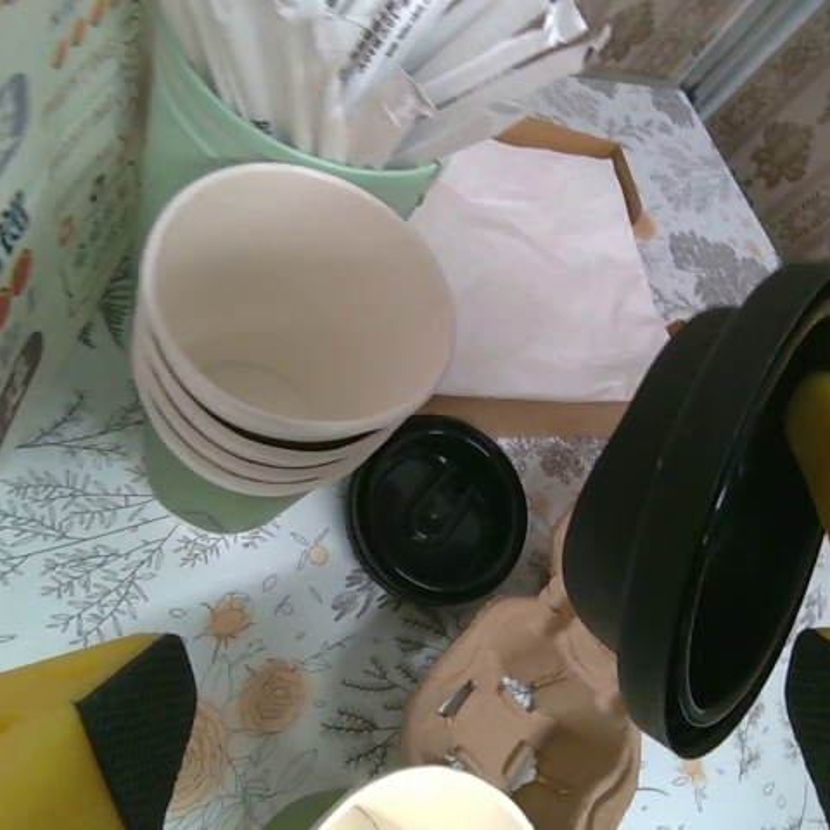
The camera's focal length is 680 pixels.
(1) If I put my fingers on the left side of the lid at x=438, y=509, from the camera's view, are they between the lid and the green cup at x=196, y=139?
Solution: Yes
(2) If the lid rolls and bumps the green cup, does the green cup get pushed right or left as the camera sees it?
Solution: Left
